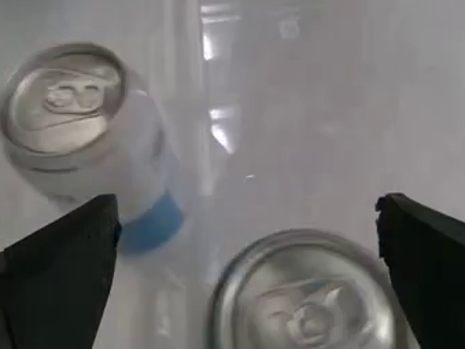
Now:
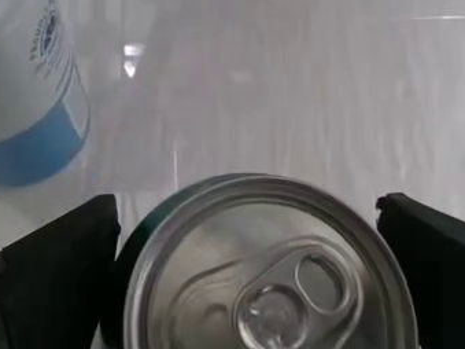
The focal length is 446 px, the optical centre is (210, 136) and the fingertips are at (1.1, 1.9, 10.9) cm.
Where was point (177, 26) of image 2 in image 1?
[257, 90]
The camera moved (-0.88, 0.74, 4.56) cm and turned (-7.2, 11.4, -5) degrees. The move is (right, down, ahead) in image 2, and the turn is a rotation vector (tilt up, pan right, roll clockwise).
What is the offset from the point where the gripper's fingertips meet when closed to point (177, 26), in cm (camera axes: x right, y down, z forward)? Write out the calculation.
Match in image 1: (257, 90)
Lens distortion: small
Without the rotation = (257, 90) rotated by (7.2, -11.4, 5) degrees = (174, 33)
Disparity in y = 33 - 26 = 7 px, too small to triangulate
Depth: about 24.3 cm
Right of the camera = (x - centre x) * depth / focal length = (177 - 210) * 24.3 / 446 = -1.8 cm
Down from the camera = (y - centre y) * depth / focal length = (26 - 136) * 24.3 / 446 = -6.0 cm
Offset = (right, down, depth) - fingertips = (-1.8, -6.0, 24.3) - (1.1, 1.9, 10.9) = (-2.9, -7.9, 13.4) cm
Between the fingers? no
